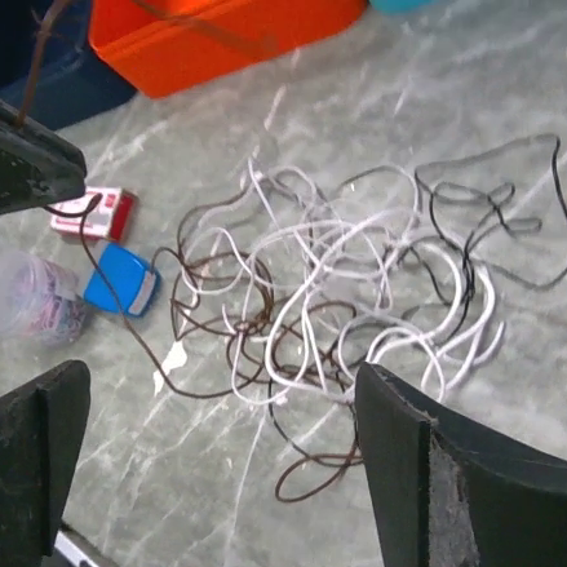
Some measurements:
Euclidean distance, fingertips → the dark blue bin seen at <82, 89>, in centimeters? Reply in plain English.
The dark blue bin seen at <82, 89> sits 35.8cm from the gripper's fingertips.

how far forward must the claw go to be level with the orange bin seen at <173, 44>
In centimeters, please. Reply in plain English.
The gripper's remaining advance to be level with the orange bin seen at <173, 44> is 28.8cm.

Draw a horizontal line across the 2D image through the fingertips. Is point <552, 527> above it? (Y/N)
N.

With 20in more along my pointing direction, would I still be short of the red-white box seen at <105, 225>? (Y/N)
N.

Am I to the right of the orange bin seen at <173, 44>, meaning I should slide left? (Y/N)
Y.

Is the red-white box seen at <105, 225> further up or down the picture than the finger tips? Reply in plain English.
In the picture, the red-white box seen at <105, 225> appears further up.

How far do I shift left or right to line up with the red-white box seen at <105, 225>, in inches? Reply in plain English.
Seen from the wrist camera, the red-white box seen at <105, 225> is offset from the fingertips by 3.7in left.

